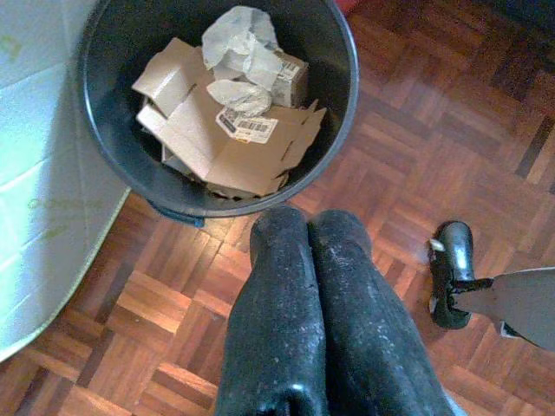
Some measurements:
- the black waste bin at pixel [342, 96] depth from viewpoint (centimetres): 39.6
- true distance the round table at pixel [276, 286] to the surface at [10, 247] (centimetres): Not in this picture
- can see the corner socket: No
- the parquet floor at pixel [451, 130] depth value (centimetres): 66.8
